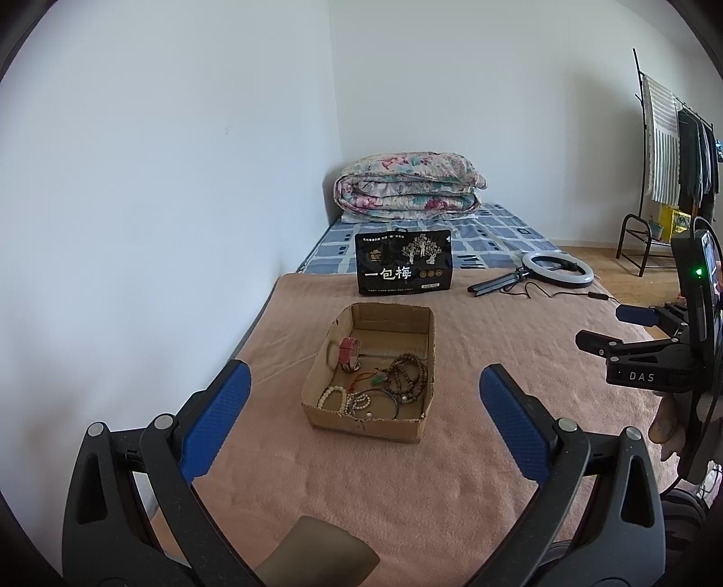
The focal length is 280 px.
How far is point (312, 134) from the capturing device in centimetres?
106.1

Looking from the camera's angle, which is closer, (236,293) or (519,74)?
(236,293)

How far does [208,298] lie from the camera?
46.2 cm

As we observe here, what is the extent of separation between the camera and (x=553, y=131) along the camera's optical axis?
1356 mm

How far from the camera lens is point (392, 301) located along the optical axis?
2.148 ft

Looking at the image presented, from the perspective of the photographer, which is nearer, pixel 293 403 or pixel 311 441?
pixel 311 441

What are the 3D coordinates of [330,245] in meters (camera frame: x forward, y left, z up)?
(1.086, 0.125, 0.156)

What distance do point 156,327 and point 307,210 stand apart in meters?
0.787

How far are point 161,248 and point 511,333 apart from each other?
64.7 cm

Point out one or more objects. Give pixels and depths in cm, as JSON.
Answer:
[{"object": "shallow rectangular brown cardboard box", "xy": [406, 428], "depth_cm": 30.5}]

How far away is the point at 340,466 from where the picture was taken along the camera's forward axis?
0.303 m

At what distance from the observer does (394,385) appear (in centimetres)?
41.9

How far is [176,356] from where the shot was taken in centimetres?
36.2

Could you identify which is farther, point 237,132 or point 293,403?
point 237,132

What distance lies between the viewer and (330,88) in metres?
1.347

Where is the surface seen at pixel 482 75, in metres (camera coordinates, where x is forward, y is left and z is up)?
(1.271, -0.758, 1.331)

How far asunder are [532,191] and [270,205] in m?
1.714

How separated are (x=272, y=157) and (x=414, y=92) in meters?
1.211
